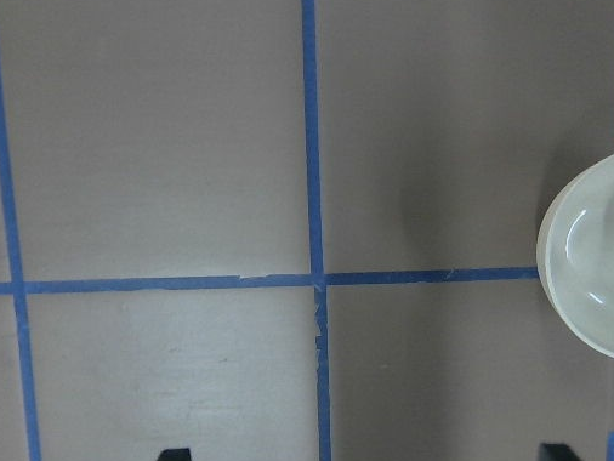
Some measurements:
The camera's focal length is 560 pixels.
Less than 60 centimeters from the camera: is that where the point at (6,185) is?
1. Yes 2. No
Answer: 1. Yes
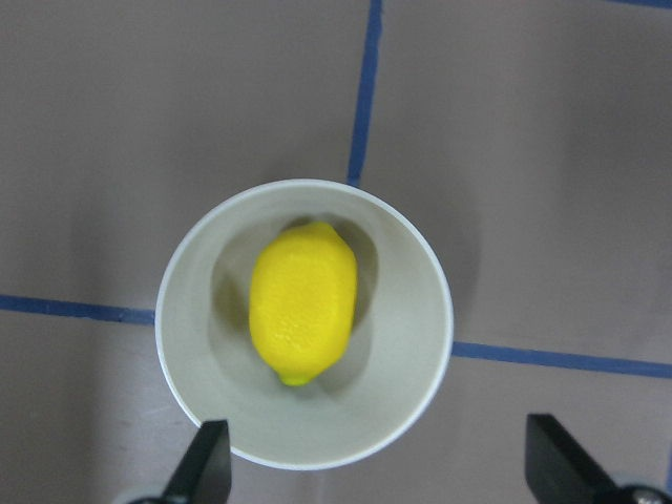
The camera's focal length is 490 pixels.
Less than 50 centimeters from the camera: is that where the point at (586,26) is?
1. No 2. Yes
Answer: 2. Yes
